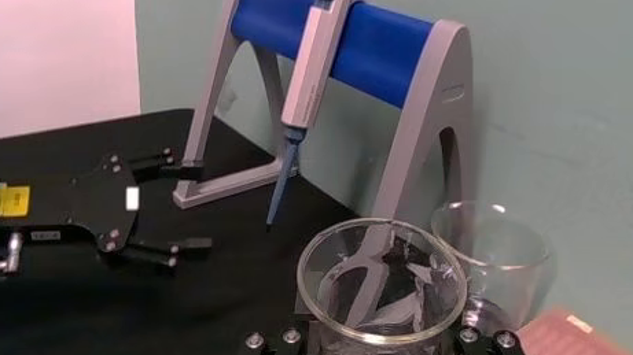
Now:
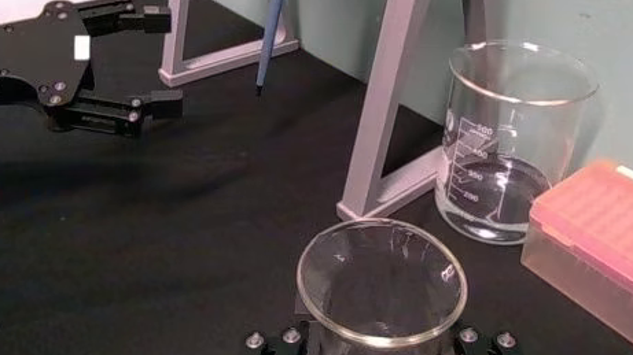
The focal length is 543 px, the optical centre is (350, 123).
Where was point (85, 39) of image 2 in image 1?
[135, 190]
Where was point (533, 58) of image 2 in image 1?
[500, 218]
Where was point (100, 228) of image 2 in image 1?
[122, 349]
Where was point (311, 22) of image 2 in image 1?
[309, 154]
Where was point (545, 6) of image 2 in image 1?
[511, 174]
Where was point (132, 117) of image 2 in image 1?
[171, 262]
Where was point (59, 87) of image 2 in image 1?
[113, 234]
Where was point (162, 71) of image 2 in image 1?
[176, 194]
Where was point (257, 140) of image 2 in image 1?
[259, 267]
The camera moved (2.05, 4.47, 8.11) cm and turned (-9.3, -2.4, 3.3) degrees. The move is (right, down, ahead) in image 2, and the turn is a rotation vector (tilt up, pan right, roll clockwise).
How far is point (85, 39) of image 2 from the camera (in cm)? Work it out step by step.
In image 1: (135, 190)
Lens distortion: small
Corrected for the turn = (135, 190) rotated by (9.3, 2.4, -3.3) degrees = (164, 113)
Disparity in x = 164 - 85 = 79 px
Pixels from centre = 164 - 350 = -186 px
Depth = (focal length * move right - pixels from centre * move ahead) / disparity = (543 * 2.05 - (-186) * 8.11) / 79 = (1113.15 - (-1508.46)) / 79 = 2621.61 / 79 = 33.2 cm
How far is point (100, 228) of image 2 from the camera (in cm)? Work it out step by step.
In image 1: (122, 349)
Lens distortion: small
Corrected for the turn = (122, 349) rotated by (9.3, 2.4, -3.3) degrees = (169, 260)
Disparity in x = 169 - 100 = 69 px
Pixels from centre = 169 - 350 = -181 px
Depth = (focal length * move right - pixels from centre * move ahead) / disparity = (543 * 2.05 - (-181) * 8.11) / 69 = (1113.15 - (-1467.91)) / 69 = 2581.06 / 69 = 37.4 cm
